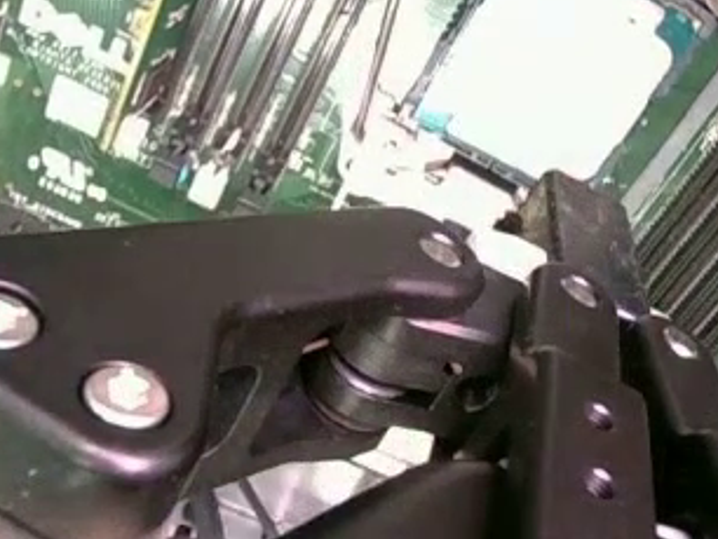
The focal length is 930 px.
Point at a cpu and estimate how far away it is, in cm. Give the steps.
Pixel: (559, 55)
Edge pixels: (473, 19), (635, 123)
Span in pixels = sqrt((635 - 473)^2 + (123 - 19)^2) = 193 px
Real span: about 4.4 cm
Depth = focal length * real span / span in pixels = 930 * 4.4 / 193 = 21.2 cm
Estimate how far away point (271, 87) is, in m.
0.22
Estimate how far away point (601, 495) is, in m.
0.09
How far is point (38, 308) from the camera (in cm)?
7.6
